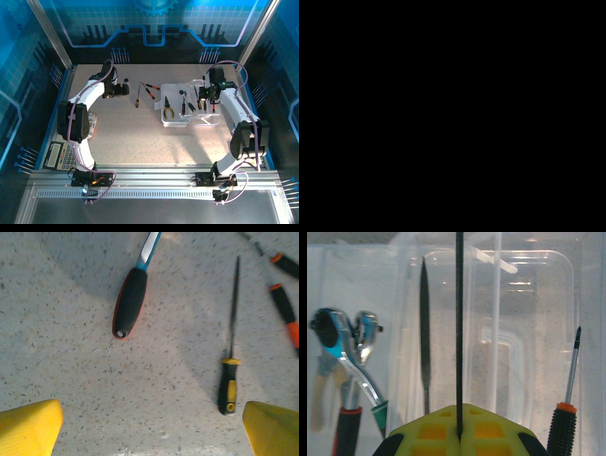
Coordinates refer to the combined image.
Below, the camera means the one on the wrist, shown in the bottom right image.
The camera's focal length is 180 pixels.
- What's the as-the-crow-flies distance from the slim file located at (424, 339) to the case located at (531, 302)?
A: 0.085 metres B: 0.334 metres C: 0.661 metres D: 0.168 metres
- D
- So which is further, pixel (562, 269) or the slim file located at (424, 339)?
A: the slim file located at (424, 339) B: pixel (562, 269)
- B
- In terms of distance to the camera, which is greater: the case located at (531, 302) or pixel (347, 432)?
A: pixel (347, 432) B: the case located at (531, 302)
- B
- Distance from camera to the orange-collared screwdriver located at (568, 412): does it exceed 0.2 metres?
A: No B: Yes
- A
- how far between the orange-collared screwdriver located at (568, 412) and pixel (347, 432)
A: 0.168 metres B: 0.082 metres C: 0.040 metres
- A
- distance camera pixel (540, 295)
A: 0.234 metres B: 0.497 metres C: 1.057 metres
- A
